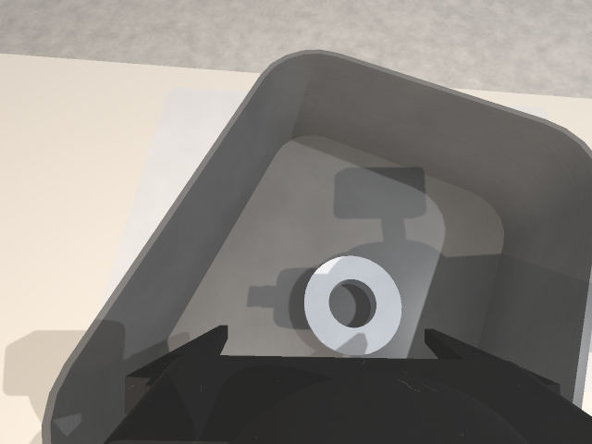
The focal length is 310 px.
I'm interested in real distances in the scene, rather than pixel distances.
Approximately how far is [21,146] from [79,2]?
1.623m

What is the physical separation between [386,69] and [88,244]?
26.0 cm

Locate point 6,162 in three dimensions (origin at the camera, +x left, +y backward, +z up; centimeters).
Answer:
(26.5, -28.4, 5.5)

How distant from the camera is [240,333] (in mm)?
221

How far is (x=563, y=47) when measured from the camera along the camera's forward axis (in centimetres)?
123.7

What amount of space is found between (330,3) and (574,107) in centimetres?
137.7

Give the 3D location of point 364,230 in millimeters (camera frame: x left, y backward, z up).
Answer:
(-55, -248, -7)

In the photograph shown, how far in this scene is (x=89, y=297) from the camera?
237 mm

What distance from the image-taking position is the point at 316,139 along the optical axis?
281 millimetres

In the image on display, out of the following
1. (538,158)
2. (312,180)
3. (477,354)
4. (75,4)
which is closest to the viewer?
(477,354)

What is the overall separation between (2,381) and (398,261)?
11.67 inches

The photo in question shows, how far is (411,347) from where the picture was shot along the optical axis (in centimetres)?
21.5

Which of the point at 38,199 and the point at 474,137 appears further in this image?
the point at 38,199

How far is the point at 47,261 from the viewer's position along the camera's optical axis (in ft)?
0.815

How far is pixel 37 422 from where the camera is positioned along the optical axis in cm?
20.7

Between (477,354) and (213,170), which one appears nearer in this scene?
(477,354)

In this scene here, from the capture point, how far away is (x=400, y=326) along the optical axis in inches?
8.69
